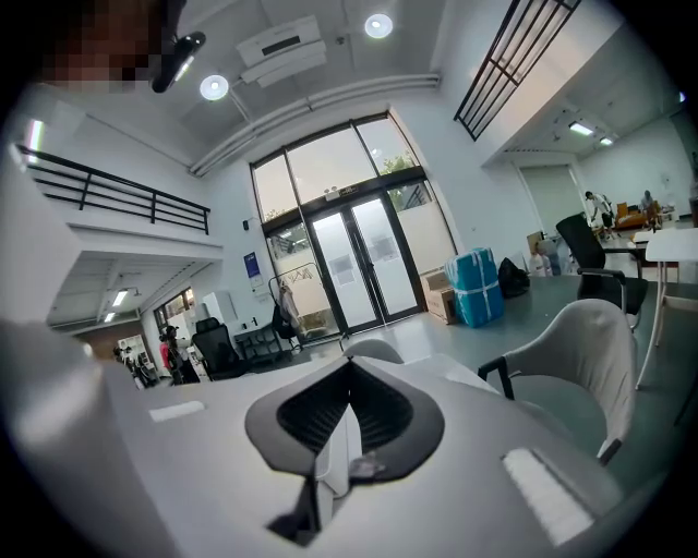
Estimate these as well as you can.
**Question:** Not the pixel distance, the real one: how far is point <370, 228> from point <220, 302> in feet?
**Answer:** about 10.1 feet

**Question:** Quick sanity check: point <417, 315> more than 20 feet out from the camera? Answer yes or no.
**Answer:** no

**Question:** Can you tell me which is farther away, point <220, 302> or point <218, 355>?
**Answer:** point <220, 302>

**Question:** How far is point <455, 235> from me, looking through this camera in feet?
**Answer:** about 8.3 feet

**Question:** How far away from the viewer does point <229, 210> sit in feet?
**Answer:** about 9.1 feet

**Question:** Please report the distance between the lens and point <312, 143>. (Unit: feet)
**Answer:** about 9.5 feet

